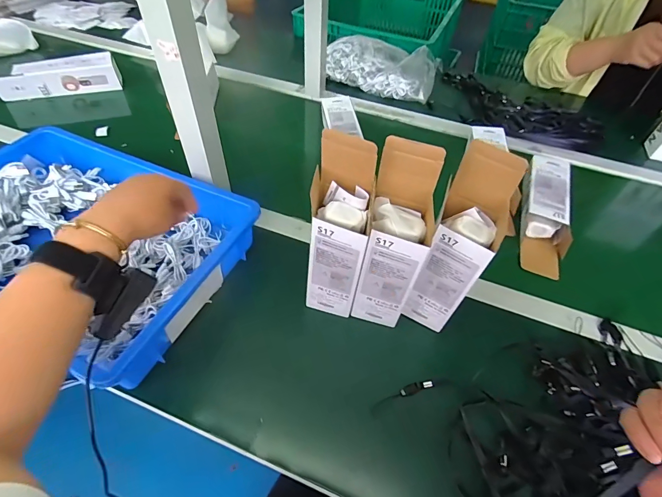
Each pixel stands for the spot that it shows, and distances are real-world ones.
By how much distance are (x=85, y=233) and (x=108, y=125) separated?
2.018 feet

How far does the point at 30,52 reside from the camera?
0.989 meters

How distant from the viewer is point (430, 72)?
3.154ft

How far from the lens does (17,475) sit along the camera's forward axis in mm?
236

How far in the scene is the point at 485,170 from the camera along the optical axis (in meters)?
0.361

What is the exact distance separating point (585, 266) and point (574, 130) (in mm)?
489

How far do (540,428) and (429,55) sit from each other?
92.1 cm

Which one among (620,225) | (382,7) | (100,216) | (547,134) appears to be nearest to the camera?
(100,216)

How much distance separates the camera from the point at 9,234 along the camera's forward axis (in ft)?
1.678

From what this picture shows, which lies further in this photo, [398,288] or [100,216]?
[398,288]

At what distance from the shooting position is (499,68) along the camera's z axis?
154.3 cm

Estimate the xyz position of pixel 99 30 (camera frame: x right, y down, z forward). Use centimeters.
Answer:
(-74.2, -69.8, 112.5)

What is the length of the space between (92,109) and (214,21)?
45.3cm

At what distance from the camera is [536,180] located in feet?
2.078

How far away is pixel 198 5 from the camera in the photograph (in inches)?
45.39

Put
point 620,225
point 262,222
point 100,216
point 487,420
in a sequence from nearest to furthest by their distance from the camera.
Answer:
point 100,216 → point 487,420 → point 262,222 → point 620,225

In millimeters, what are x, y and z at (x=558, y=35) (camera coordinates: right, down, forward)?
(596, -559, 920)

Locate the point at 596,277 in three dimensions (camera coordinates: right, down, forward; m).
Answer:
(0.833, 0.091, 1.099)

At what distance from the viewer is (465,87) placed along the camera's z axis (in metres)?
0.962

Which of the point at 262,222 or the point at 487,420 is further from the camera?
the point at 262,222

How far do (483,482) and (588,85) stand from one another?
3.440 ft

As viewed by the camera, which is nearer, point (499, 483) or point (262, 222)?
point (499, 483)

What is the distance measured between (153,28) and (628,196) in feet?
3.360
